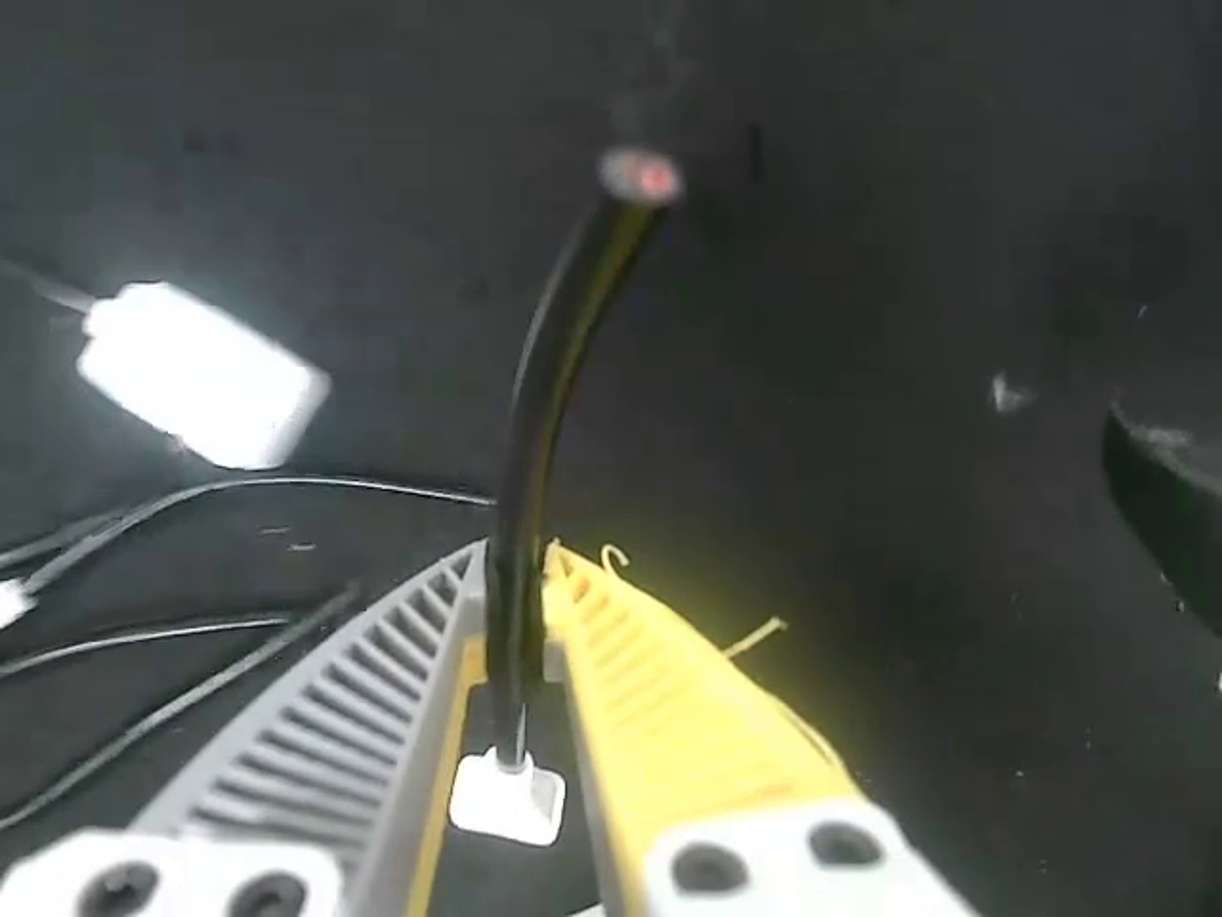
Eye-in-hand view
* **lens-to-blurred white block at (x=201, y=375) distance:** 0.231 metres.
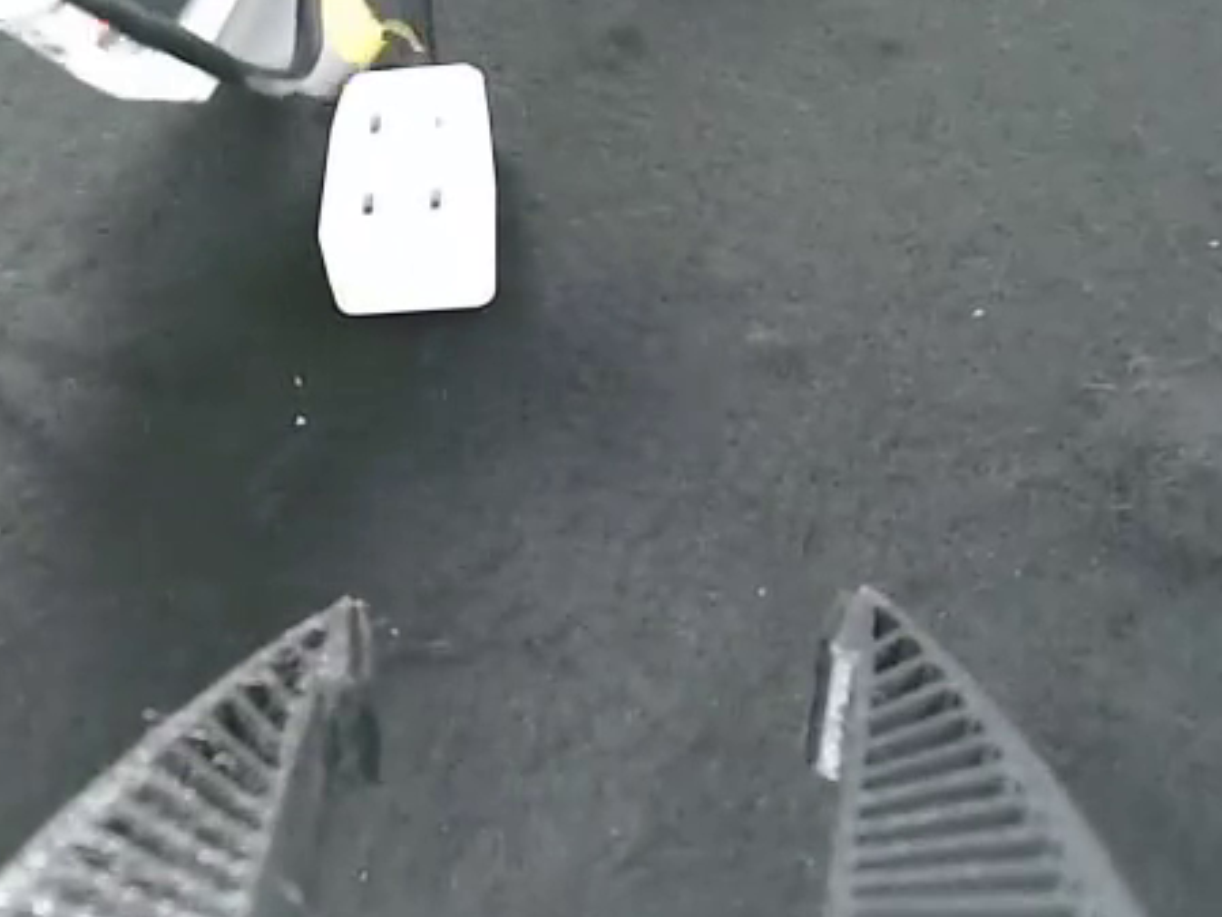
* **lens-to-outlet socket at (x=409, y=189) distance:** 0.219 metres.
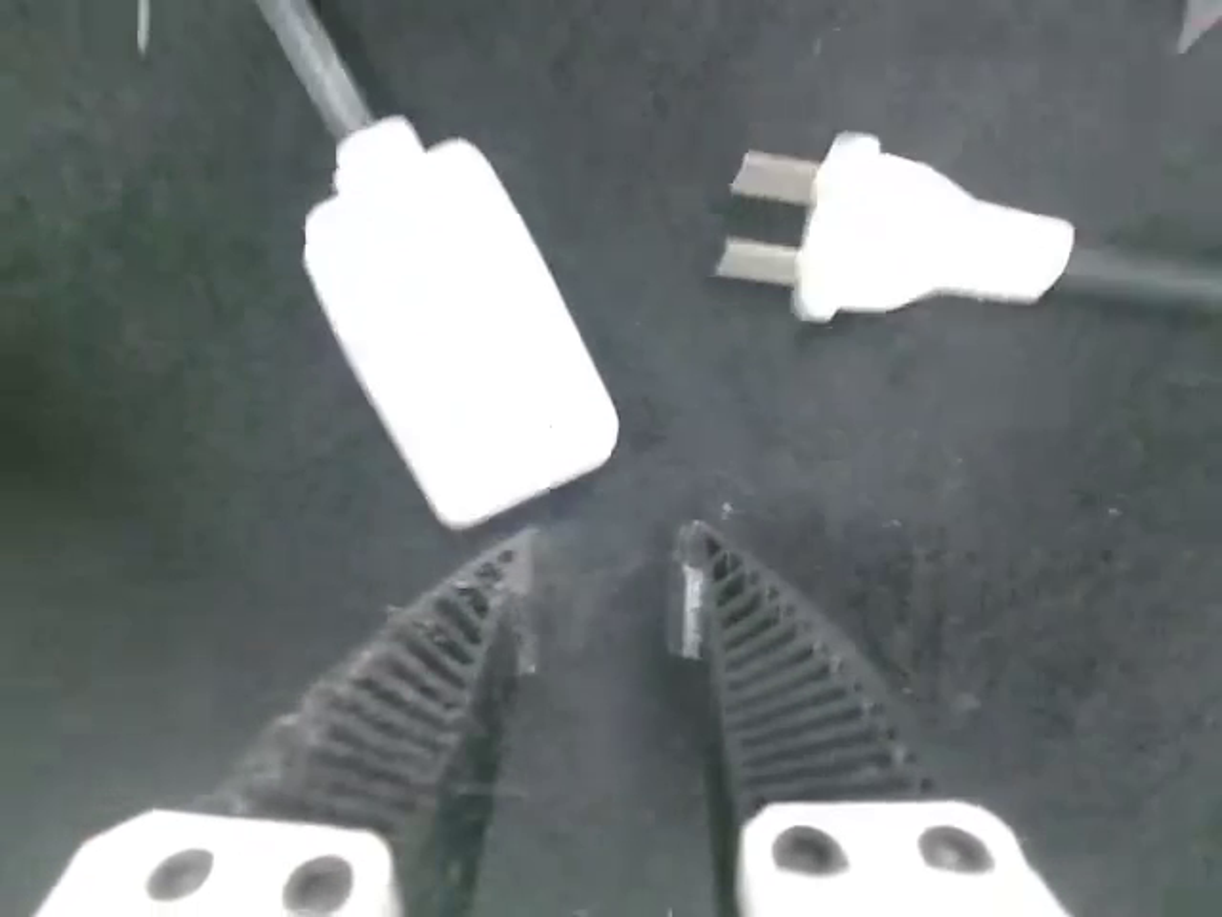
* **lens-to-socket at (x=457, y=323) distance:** 0.128 metres.
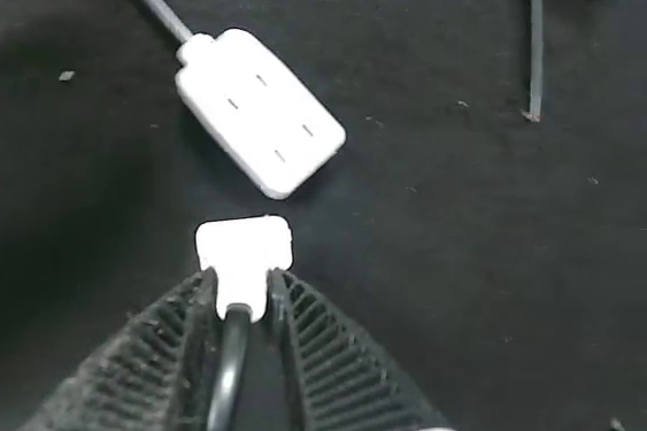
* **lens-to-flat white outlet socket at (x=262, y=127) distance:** 0.161 metres.
